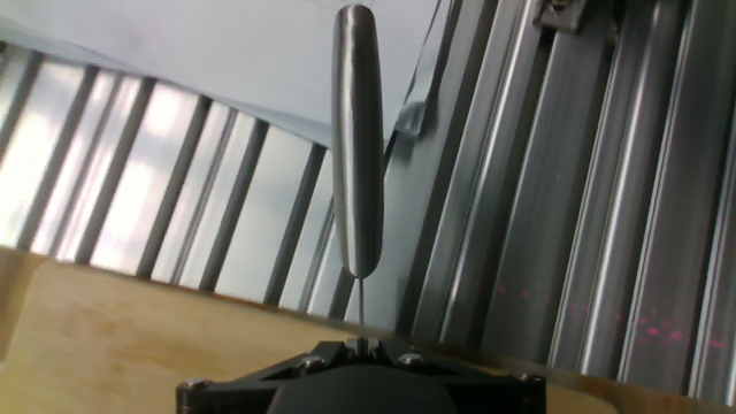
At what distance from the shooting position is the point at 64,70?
34.1 cm

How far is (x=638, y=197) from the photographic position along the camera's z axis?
309 millimetres

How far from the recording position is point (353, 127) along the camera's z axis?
15.9 cm

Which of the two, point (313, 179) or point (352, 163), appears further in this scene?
point (313, 179)

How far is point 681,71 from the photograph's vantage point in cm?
32.3

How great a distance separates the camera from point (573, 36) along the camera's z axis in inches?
12.99

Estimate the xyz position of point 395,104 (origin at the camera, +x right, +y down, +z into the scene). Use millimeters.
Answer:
(14, -60, 315)

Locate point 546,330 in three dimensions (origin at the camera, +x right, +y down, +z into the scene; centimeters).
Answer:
(10.0, 7.3, 29.7)

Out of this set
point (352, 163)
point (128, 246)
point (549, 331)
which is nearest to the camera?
point (352, 163)

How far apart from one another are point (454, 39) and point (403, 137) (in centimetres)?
7.2

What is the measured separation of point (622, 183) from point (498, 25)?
0.409 feet

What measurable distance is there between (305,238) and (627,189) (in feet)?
0.637

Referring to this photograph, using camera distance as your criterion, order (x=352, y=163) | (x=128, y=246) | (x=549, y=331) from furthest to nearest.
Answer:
(x=128, y=246), (x=549, y=331), (x=352, y=163)

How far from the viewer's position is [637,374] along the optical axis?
29.0 cm

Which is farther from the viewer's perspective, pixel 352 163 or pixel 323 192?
pixel 323 192

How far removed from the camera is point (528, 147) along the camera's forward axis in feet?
1.043

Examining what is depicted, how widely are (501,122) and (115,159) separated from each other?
0.243 meters

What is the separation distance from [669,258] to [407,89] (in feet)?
0.597

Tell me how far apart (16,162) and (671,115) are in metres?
0.408

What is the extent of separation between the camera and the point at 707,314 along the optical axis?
295 mm

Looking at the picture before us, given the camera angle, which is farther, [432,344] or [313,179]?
[313,179]

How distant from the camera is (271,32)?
0.330 meters

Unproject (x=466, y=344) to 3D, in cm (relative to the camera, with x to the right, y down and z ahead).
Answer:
(5.4, 8.1, 29.7)
